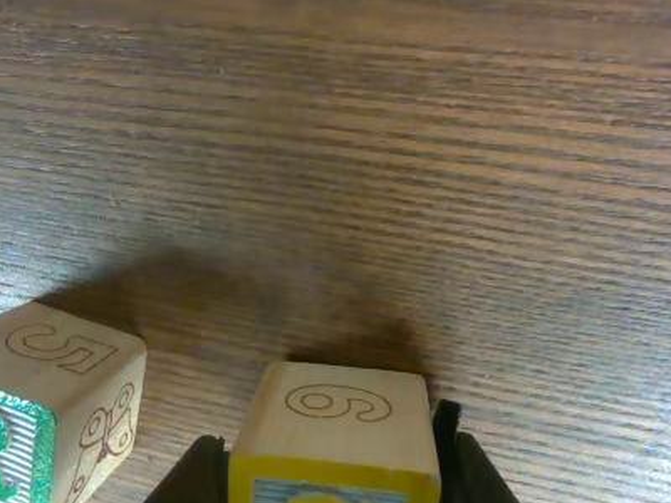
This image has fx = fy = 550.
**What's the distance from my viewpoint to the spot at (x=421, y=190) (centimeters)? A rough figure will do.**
About 10 cm.

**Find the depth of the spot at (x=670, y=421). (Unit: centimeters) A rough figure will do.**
10 cm or so.

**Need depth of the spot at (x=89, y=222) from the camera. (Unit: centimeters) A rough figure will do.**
The camera is 11 cm from the spot at (x=89, y=222).

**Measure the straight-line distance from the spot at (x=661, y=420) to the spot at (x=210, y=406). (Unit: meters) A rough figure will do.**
Around 0.09 m.

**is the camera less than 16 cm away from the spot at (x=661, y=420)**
yep

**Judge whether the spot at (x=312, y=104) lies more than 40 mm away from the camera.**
yep

